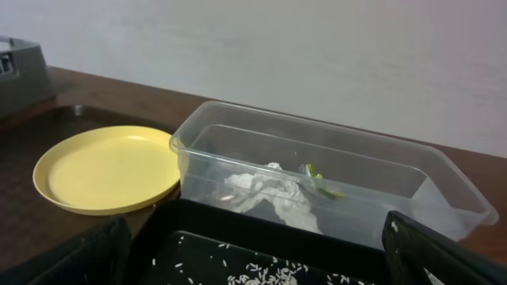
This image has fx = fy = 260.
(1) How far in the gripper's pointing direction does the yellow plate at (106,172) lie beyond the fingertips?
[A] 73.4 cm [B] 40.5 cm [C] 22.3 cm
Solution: [C] 22.3 cm
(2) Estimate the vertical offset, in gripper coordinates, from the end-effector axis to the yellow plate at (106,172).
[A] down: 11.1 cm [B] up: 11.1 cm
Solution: [A] down: 11.1 cm
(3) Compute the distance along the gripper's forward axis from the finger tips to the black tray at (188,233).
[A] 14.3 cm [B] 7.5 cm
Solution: [A] 14.3 cm
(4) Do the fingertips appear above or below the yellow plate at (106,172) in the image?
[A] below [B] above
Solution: [A] below
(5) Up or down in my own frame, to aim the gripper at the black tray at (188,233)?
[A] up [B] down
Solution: [B] down
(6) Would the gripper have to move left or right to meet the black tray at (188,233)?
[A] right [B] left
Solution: [B] left
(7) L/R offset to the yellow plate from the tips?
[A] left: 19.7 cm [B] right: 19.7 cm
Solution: [A] left: 19.7 cm
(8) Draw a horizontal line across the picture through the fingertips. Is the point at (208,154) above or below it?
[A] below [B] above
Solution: [B] above
